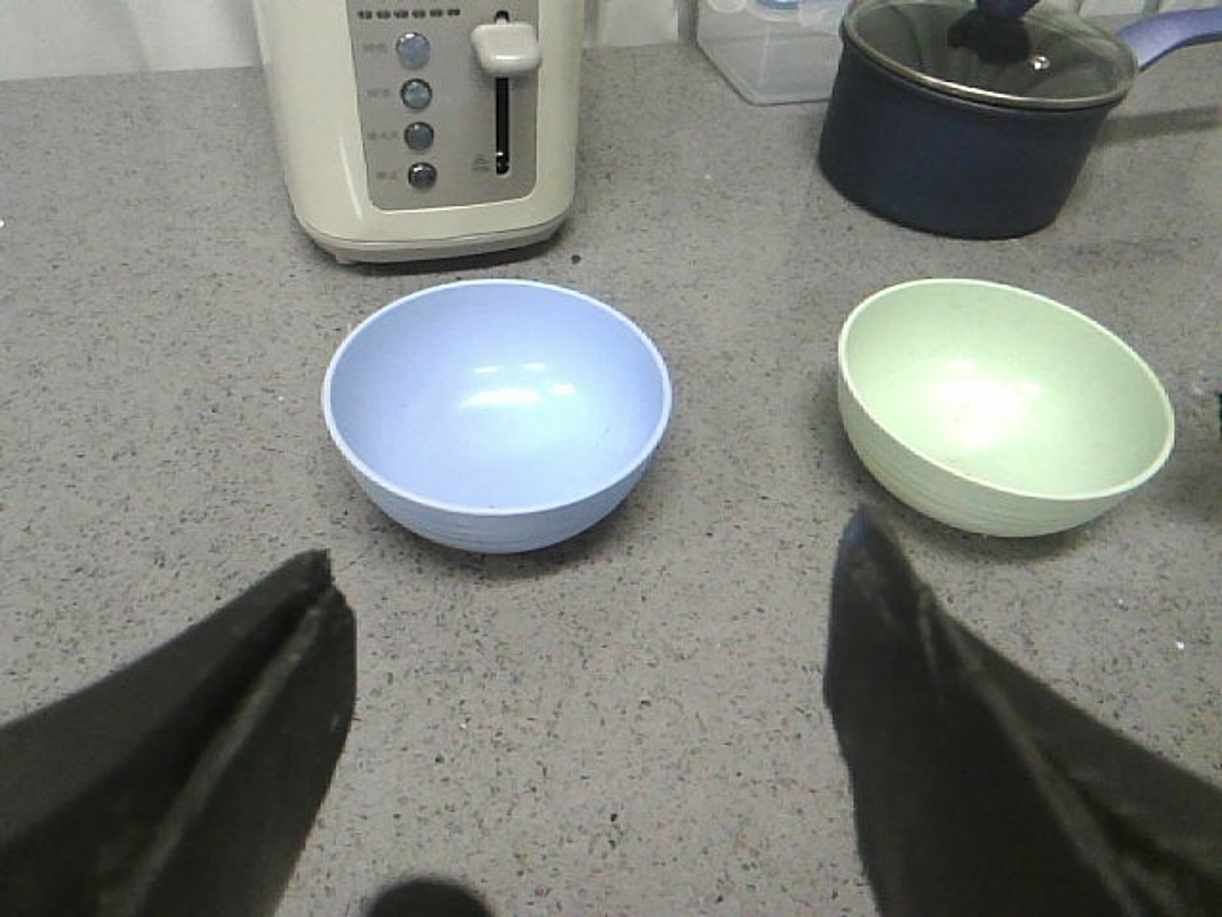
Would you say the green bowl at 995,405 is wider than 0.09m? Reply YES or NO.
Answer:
YES.
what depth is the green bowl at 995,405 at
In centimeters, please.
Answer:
The depth is 43.7cm.
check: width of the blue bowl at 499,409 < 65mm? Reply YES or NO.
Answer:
NO.
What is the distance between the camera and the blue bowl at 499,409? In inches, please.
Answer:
It's about 16.1in away.
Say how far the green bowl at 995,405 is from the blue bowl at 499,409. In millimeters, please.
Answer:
Roughly 229mm in a straight line.
